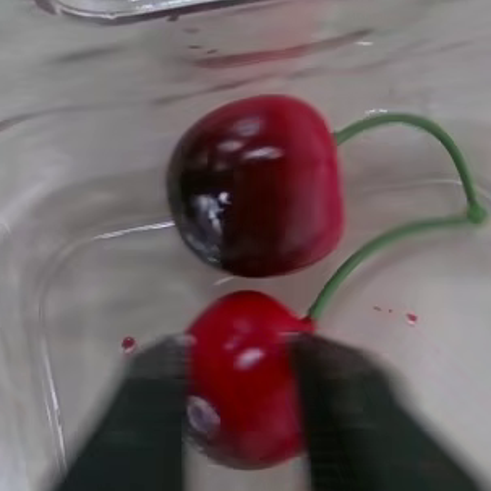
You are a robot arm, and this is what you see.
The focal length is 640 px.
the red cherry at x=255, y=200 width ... 1.1in
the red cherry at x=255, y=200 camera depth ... 4.0in
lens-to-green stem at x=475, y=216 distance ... 4.8in
